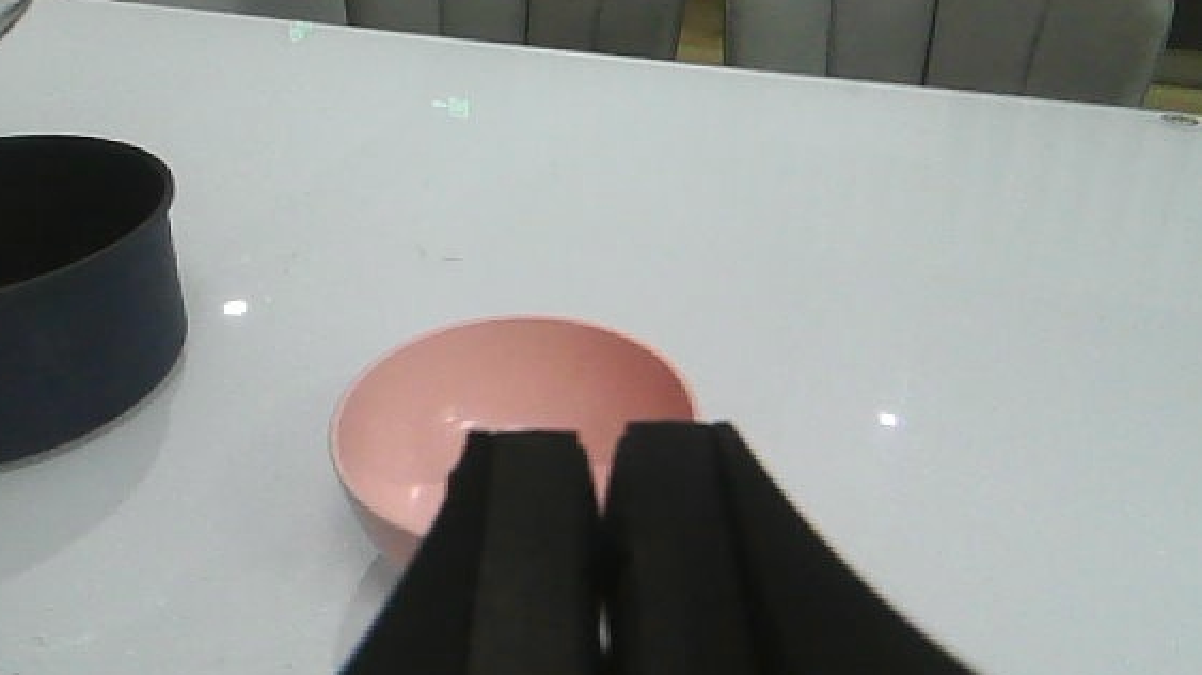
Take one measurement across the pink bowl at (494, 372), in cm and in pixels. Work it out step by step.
Real size: about 13.5 cm
Opposite edges: (340, 475), (667, 361)
Size in the image = sqrt((667 - 340)^2 + (475 - 361)^2) = 346 px
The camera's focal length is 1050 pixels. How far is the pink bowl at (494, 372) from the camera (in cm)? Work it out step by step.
Depth = focal length * real size / size in the image = 1050 * 13.5 / 346 = 41.0 cm
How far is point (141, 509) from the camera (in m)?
0.42
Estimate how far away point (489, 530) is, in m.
0.09
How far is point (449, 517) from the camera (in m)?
0.09
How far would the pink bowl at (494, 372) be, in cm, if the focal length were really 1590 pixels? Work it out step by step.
Depth = focal length * real size / size in the image = 1590 * 13.5 / 346 = 62.0 cm
